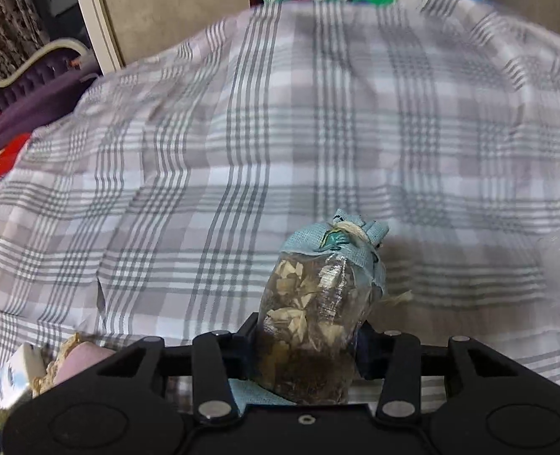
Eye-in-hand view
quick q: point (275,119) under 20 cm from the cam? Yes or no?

No

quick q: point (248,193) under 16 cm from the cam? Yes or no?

No

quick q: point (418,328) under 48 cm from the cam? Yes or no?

Yes

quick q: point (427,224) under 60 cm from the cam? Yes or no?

Yes

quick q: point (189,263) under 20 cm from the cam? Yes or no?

No

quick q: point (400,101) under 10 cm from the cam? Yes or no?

No

